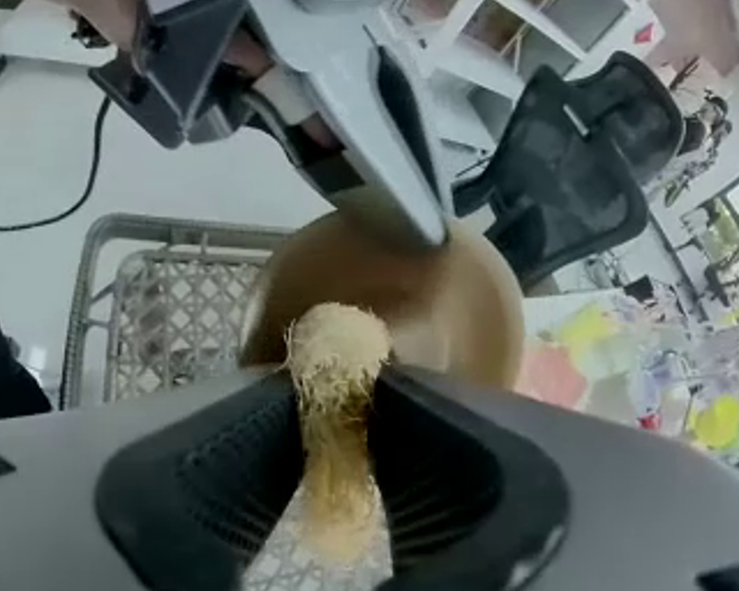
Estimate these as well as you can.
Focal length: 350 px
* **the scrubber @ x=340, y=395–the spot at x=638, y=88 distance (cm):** 78.7
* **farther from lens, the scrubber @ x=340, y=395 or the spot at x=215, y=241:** spot at x=215, y=241
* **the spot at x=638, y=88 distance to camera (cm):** 50.7
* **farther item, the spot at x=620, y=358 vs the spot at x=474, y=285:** spot at x=620, y=358
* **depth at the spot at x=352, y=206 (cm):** 12.8
